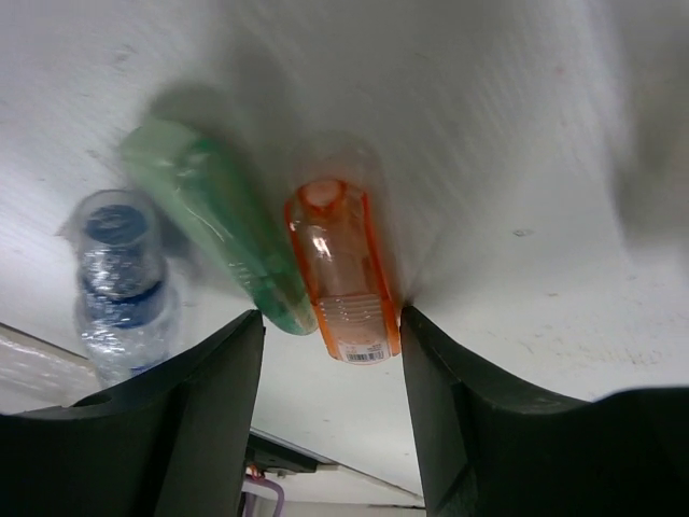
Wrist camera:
Question: The length of the pale green translucent tube is what?
Answer: Taking its longest dimension, the pale green translucent tube measures about 63 millimeters.

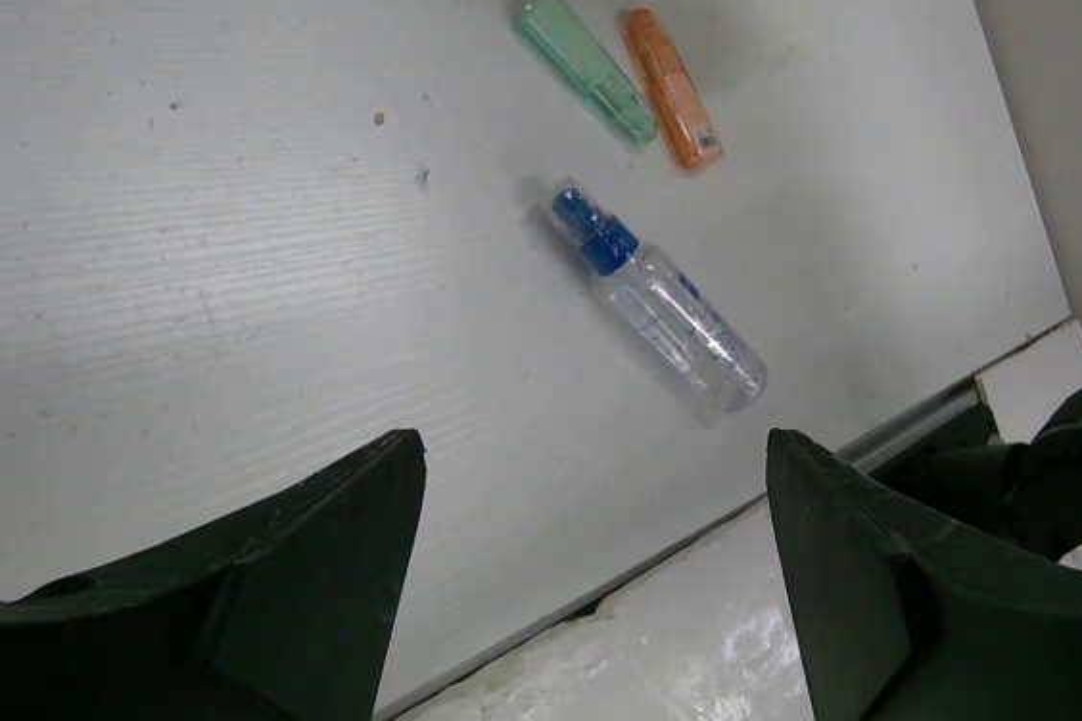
Question: The length of the green highlighter @ [547, 25] is what?
Answer: Taking its longest dimension, the green highlighter @ [547, 25] measures about 85 millimeters.

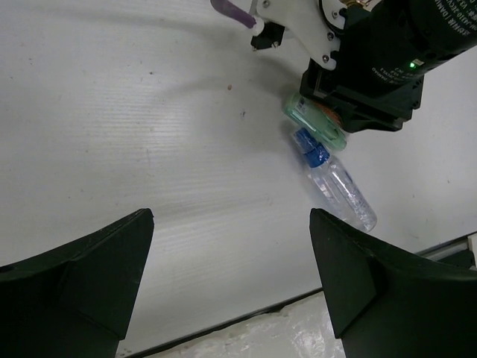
Question: The length of the blue cap is what?
Answer: Taking its longest dimension, the blue cap measures about 40 millimeters.

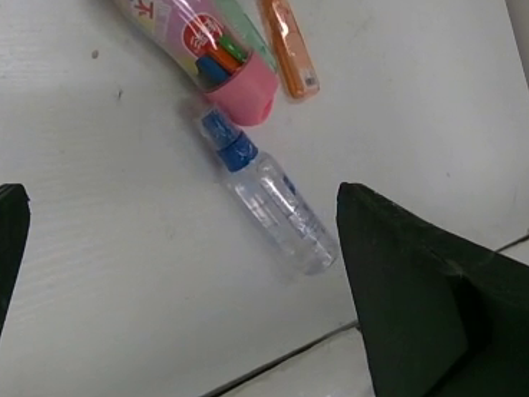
Question: The length of the bottle @ [255, 177] is what?
Answer: Taking its longest dimension, the bottle @ [255, 177] measures about 131 millimeters.

